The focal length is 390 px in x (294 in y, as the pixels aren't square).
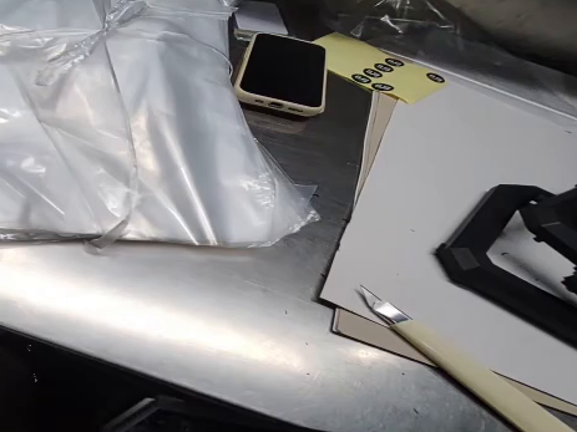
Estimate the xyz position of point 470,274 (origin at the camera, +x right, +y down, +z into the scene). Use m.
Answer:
(0.097, 0.049, 0.310)

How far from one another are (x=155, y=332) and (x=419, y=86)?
0.422 metres

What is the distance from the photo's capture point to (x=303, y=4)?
53.7 cm

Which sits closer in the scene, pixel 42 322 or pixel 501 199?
pixel 42 322

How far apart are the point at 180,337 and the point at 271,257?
3.67 inches

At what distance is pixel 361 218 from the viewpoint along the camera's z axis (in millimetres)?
321

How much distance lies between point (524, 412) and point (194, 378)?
16.5cm

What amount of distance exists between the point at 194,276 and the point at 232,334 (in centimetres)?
4.7

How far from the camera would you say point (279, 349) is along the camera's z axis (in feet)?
0.729

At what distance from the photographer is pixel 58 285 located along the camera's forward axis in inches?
7.23

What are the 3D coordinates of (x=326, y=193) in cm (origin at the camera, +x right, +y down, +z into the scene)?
(2.3, -2.1, 33.3)

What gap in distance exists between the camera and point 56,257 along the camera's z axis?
0.643 ft

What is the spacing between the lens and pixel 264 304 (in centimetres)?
24.0

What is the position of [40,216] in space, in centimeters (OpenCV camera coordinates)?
(-12.6, -0.3, 19.0)

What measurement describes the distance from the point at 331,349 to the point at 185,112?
0.214m

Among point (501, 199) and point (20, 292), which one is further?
point (501, 199)

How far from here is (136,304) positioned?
20.0cm

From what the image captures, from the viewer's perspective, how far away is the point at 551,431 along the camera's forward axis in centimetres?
25.8

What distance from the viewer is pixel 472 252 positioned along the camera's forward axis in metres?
0.319

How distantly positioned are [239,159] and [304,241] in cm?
8.3
